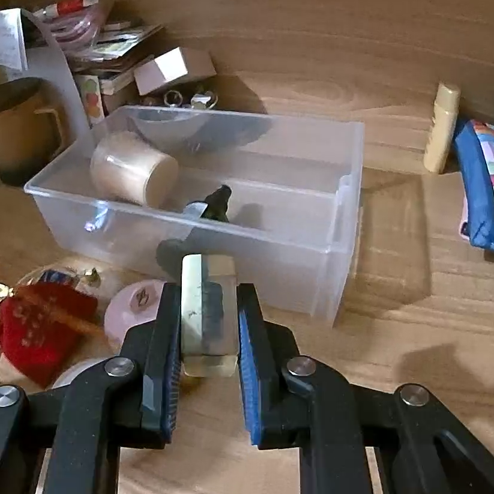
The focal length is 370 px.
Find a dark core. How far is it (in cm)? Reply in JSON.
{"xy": [204, 316], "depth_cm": 10.1}
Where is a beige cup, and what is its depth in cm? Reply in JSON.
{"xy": [132, 166], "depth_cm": 32.8}
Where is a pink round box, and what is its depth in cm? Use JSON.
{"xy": [138, 304], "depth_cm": 21.7}
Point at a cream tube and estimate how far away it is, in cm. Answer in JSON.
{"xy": [442, 130], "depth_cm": 32.8}
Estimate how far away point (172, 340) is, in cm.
8.6
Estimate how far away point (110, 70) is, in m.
0.390
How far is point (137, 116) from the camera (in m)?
0.390
